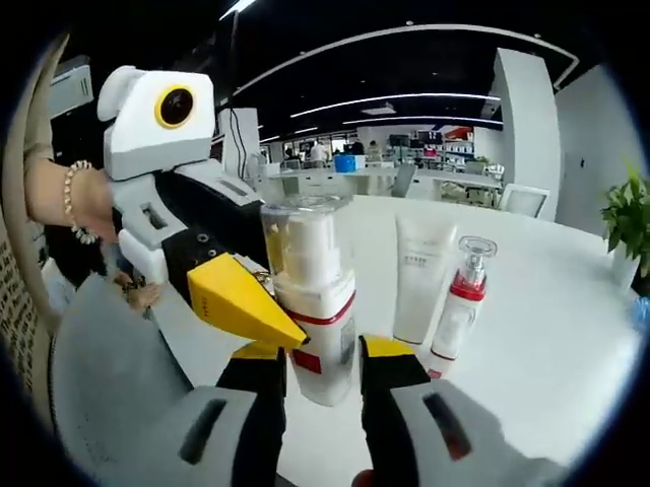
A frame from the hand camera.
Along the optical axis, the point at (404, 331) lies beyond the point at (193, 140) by 11.0 cm.
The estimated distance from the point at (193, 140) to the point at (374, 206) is 92.6 cm.
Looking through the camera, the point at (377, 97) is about 396.4 cm away.
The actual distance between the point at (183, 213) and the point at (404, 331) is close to 23.9 cm.
